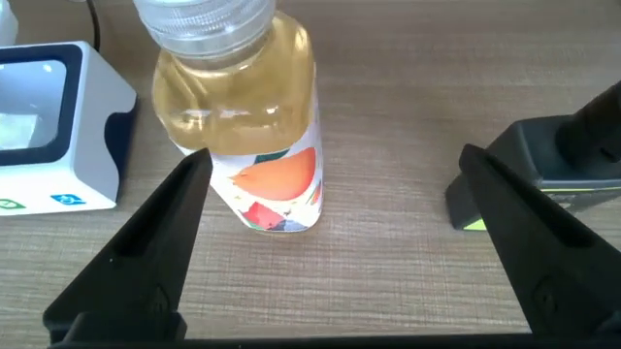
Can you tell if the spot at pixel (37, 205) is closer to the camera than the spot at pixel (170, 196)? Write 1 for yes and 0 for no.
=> 0
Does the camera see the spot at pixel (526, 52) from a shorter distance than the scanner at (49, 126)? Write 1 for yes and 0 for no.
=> 0
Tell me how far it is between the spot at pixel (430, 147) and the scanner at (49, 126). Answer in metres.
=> 0.281 m
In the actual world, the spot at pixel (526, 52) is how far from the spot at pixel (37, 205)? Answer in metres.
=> 0.432 m
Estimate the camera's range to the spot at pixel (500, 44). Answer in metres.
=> 0.294 m
